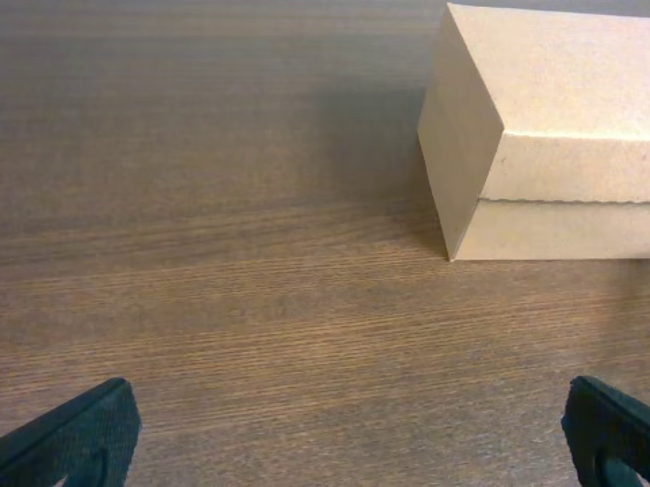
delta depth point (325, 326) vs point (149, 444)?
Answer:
Roughly 3.9 cm farther from the camera.
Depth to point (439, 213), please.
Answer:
Looks like 29.4 cm.
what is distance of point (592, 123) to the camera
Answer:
Close to 19.7 cm.
